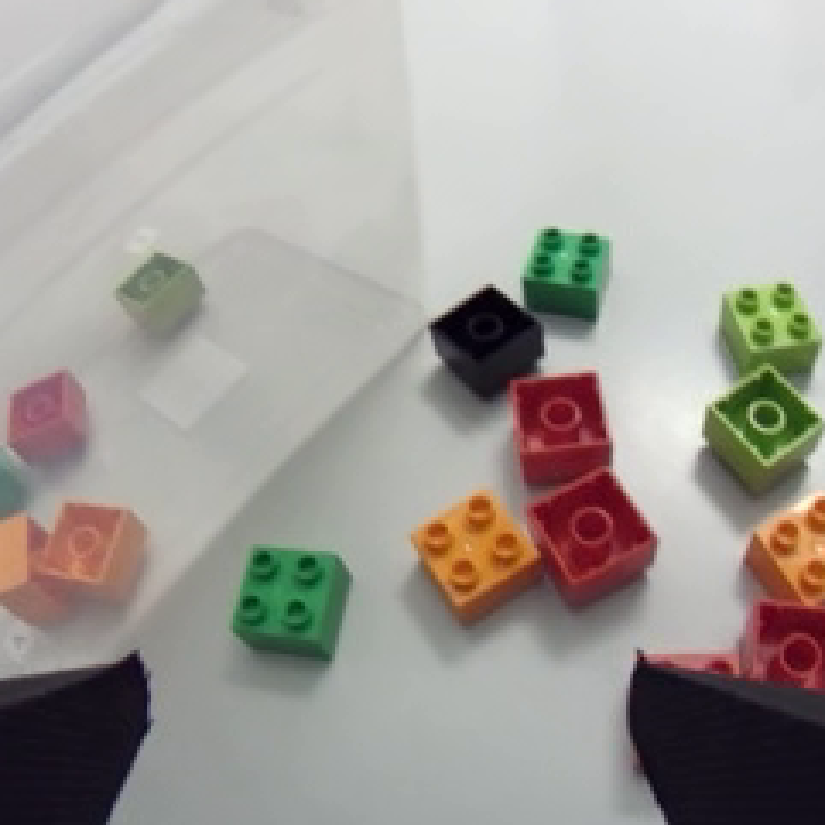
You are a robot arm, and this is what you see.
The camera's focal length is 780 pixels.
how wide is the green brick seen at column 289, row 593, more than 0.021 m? yes
